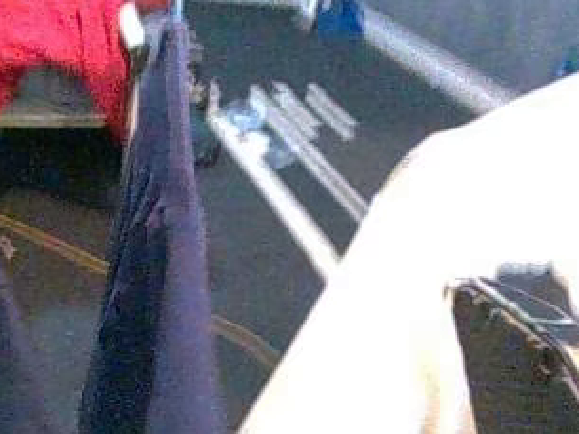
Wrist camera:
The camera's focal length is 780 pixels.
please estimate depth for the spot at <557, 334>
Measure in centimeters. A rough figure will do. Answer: 9 centimeters
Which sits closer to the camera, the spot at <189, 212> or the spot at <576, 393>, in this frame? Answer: the spot at <576, 393>
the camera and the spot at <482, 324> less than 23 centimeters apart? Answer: yes
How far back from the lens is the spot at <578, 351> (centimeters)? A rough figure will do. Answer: 9 centimeters
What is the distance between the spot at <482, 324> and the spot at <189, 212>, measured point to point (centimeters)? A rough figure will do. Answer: 35 centimeters
